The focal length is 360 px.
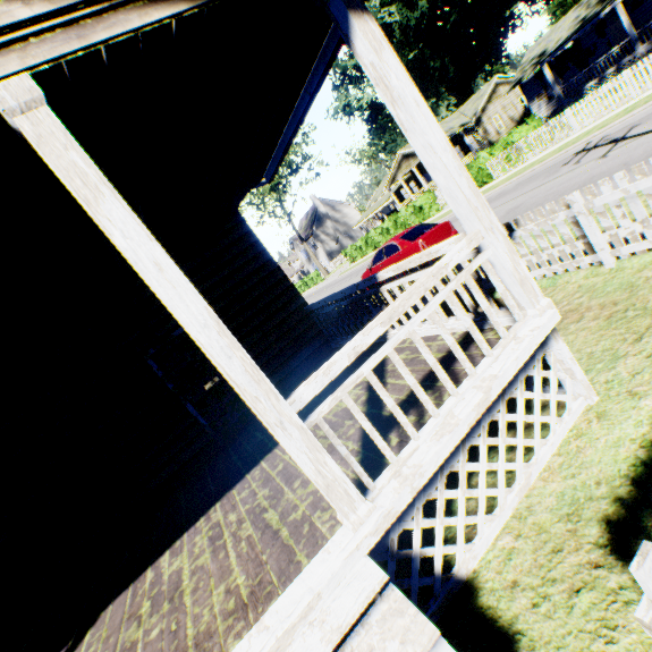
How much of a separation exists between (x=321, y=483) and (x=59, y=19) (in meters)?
3.25

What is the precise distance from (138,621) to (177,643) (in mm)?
956

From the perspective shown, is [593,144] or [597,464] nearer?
[597,464]

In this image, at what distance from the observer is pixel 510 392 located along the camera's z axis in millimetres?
3303

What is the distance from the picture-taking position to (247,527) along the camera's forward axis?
3629mm

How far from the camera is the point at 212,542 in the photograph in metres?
3.83

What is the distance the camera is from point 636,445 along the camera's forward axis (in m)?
2.96

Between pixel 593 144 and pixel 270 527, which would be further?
pixel 593 144

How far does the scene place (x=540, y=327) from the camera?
324 cm

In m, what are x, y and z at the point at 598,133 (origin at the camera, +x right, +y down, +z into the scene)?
(10.88, -7.70, 14.89)

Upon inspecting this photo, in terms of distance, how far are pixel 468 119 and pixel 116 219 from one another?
4280cm

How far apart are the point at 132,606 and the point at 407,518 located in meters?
3.23

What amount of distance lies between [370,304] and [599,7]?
35618 millimetres

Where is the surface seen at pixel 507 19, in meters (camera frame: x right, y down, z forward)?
(32.99, -55.76, 68.08)

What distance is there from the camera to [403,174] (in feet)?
135

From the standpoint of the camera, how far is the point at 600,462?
302 centimetres

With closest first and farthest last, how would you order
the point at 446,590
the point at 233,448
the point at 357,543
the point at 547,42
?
1. the point at 357,543
2. the point at 446,590
3. the point at 233,448
4. the point at 547,42

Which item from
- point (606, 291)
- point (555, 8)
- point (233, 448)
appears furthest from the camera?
point (555, 8)

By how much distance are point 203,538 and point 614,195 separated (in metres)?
6.71

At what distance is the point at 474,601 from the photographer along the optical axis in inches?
106

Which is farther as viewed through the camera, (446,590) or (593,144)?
(593,144)

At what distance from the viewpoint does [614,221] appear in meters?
6.63

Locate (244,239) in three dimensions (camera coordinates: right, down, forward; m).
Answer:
(-1.70, -1.77, 7.52)
